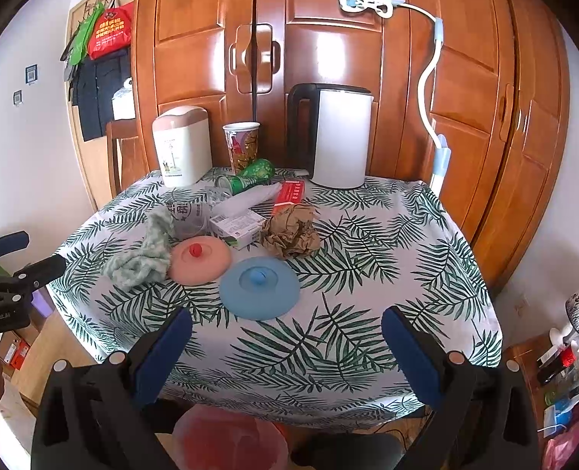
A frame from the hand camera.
Question: Which is closer to where the photo was taken from, the peach lid at pixel 199,263 or the red box at pixel 290,194?
Answer: The peach lid.

Question: Order pixel 259,99 and the crumpled brown paper ball at pixel 291,234 by distance to the camera: which is closest?
Answer: The crumpled brown paper ball at pixel 291,234.

Question: What is the distance between the camera and the green rag at pixel 143,253?
Answer: 26.7 cm.

Question: Report the point-to-point distance between the peach lid at pixel 199,263 and the leaf-print tablecloth at pixel 344,333.
Answer: 20.0 cm.

Question: how much behind the blue lid at pixel 259,287 is the kettle at pixel 339,135
Answer: 18.4 cm.

Question: Is the leaf-print tablecloth at pixel 344,333 more remote from the camera than pixel 172,130? Write 1 for yes and 0 for no.
Answer: 0

Question: I'd like to know the distance between the crumpled brown paper ball at pixel 291,234 and the blue lid at pixel 259,287.
Answer: 7.9 cm.

